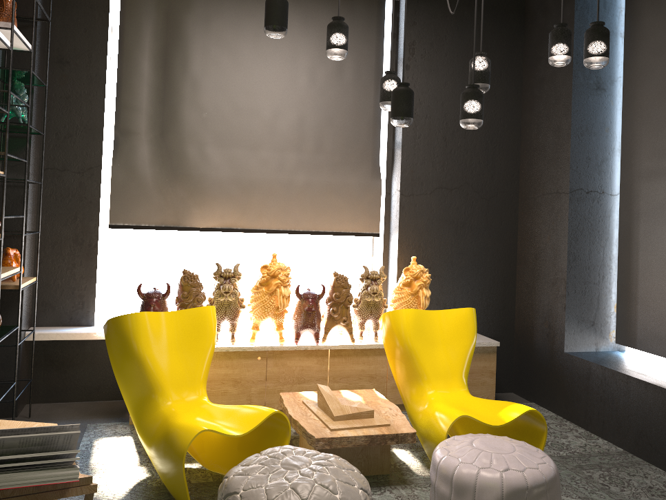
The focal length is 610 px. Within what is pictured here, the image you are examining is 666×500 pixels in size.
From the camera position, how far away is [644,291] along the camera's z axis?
4.47 meters

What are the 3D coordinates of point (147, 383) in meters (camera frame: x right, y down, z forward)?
(-1.00, 0.72, 3.37)

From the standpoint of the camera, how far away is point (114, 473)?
3432 millimetres

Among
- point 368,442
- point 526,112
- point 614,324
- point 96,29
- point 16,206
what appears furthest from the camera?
point 526,112

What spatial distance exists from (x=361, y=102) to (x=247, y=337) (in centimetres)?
214

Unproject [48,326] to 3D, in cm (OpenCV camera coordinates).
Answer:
(-210, 56, 455)

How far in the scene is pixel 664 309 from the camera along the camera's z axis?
4.30 metres

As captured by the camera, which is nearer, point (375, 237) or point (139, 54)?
point (139, 54)

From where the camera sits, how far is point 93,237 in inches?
181

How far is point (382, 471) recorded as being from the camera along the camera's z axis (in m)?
3.56

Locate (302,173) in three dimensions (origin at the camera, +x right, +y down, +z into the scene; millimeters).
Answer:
(-255, -626, 4977)

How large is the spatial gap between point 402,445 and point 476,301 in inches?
65.2

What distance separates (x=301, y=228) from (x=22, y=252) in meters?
2.09

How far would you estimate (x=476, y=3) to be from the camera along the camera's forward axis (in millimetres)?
3174

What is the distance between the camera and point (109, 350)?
346cm

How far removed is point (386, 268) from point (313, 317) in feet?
3.57

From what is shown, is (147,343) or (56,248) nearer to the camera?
(147,343)

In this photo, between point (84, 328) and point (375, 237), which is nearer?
point (84, 328)

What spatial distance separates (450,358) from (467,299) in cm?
133

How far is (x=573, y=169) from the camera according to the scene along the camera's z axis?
462 centimetres

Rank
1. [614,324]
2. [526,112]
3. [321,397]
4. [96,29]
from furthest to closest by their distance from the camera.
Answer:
1. [526,112]
2. [614,324]
3. [96,29]
4. [321,397]

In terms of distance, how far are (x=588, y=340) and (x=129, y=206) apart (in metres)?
3.66

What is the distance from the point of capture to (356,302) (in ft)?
15.0
